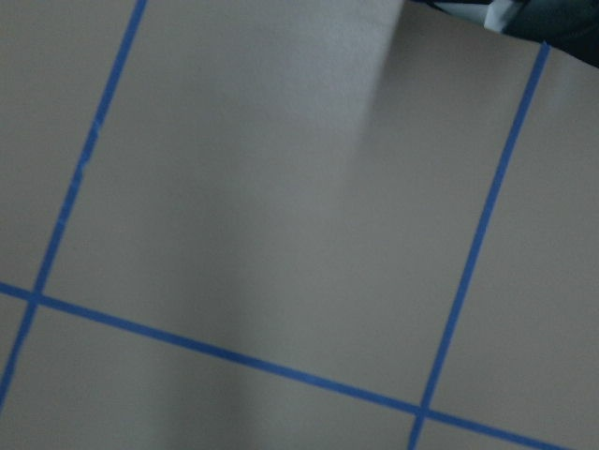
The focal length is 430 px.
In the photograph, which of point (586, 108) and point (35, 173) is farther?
point (586, 108)

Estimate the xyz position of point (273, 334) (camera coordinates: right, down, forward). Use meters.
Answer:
(-0.027, 0.110, 0.429)

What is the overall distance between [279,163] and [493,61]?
245 millimetres

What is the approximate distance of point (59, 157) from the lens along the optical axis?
41.7 centimetres

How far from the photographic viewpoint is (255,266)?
42.9 centimetres

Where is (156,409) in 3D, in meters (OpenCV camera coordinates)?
(-0.141, 0.181, 0.422)

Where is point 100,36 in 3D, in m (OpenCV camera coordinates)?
(-0.195, -0.182, 0.420)

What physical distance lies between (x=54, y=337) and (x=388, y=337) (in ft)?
1.070

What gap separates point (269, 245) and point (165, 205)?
0.356ft

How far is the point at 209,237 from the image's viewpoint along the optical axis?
42.6 cm

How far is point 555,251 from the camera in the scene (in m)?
0.448

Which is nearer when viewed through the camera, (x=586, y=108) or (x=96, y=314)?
(x=96, y=314)

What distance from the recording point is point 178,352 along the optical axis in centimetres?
42.4

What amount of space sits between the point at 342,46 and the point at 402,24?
2.62 inches

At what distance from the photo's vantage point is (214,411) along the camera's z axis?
427 mm

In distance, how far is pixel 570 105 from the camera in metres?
0.450

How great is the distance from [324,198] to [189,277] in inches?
6.06

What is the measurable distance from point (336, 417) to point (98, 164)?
342 millimetres

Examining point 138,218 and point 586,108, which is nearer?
point 138,218

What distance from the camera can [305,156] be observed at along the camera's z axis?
43.2 centimetres

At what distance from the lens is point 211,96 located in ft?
1.399
